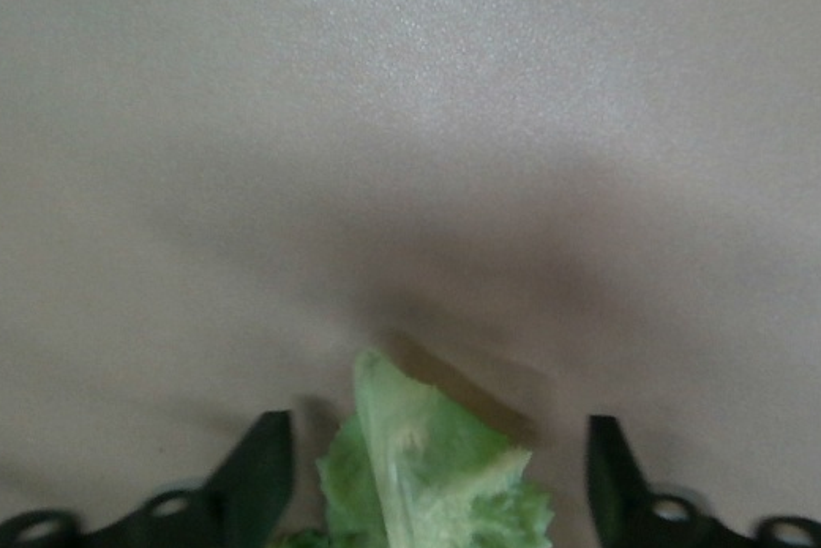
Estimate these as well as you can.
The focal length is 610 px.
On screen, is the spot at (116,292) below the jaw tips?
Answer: no
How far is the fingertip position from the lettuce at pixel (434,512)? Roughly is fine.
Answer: 2cm
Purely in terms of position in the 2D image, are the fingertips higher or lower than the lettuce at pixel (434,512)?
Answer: higher
